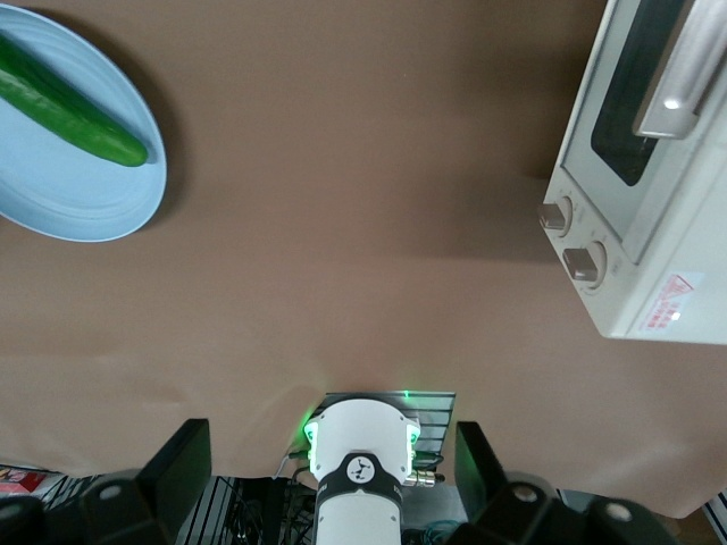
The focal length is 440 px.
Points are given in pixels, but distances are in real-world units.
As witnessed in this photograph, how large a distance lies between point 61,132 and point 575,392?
0.73m

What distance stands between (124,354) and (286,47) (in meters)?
0.49

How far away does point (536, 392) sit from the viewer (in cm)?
67.7

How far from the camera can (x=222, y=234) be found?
19.93 inches

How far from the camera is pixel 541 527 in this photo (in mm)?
86

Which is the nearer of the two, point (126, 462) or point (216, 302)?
point (216, 302)

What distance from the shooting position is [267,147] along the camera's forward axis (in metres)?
0.44

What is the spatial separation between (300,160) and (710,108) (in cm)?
33.8

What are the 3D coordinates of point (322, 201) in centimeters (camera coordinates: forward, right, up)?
(48.1, -5.1, 7.9)

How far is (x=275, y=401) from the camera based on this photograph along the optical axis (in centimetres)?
69.1

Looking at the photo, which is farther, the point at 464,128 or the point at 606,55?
the point at 464,128

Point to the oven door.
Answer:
(636,91)

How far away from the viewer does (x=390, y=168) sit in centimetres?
45.7

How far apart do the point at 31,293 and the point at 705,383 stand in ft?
3.17

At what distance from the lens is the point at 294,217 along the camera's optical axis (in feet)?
1.62

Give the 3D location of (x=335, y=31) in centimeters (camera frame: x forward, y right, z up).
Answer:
(38.0, -2.9, 21.2)

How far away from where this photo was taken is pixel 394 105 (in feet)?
1.37

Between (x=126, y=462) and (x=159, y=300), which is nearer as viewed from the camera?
(x=159, y=300)
